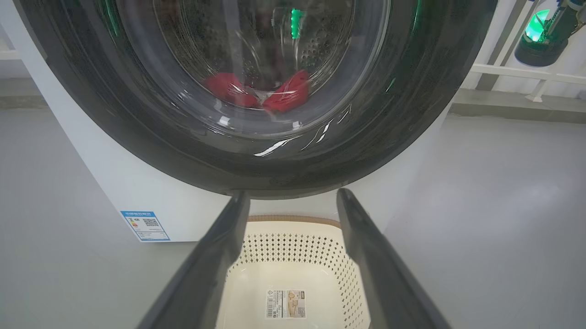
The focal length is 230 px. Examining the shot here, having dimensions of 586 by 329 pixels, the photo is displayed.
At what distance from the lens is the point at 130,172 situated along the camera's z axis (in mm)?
390

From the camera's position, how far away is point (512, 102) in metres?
1.180

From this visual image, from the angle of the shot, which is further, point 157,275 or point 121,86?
point 157,275

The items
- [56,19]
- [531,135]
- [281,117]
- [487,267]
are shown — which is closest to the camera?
[56,19]

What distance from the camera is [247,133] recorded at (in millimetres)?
368

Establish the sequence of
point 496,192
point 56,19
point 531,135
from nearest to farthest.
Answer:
1. point 56,19
2. point 496,192
3. point 531,135

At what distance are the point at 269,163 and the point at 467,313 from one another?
52.4 cm

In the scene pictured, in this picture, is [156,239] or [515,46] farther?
[515,46]

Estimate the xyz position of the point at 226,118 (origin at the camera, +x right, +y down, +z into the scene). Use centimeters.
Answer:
(-11.0, -7.0, 37.6)

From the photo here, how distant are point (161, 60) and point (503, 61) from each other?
1612 millimetres

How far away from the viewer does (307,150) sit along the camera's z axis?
1.122 ft

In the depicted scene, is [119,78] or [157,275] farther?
[157,275]

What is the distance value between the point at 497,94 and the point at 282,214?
1.533m

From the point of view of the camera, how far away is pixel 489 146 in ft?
3.037

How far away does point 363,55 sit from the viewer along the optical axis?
30.2 centimetres

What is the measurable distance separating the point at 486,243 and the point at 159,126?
0.802 metres

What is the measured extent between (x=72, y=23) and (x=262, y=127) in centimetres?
25.8

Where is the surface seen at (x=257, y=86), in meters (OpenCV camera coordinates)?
(-0.058, -0.126, 0.385)

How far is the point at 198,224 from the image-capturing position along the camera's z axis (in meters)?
0.497

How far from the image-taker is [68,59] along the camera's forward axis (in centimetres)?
23.8

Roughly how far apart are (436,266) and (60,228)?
38.67 inches

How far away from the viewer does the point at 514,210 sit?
2.172 feet

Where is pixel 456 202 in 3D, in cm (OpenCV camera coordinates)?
(51.1, 13.4, 68.4)
